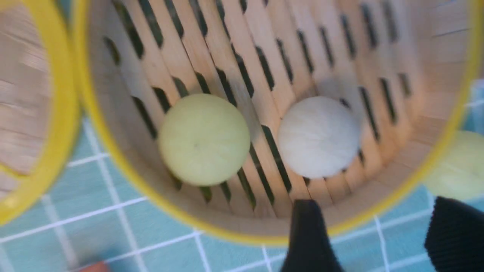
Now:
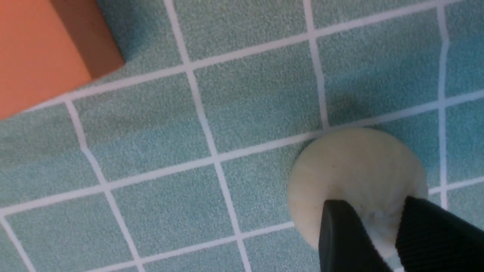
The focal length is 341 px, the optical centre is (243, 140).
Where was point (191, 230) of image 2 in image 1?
out of view
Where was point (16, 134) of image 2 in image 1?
out of view
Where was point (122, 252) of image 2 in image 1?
out of view
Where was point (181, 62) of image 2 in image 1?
out of view
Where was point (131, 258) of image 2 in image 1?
out of view
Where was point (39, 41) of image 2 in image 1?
out of view
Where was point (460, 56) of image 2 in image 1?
out of view
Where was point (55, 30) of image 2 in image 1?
out of view
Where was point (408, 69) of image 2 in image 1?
out of view
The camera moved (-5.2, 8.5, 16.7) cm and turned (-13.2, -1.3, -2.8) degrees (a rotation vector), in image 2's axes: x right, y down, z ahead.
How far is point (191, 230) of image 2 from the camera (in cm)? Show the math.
Match in image 1: out of view, so can't triangulate
Estimated depth ≈ 15.5 cm
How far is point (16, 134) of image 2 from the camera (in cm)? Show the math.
Match in image 1: out of view, so can't triangulate
Estimated depth ≈ 13.4 cm
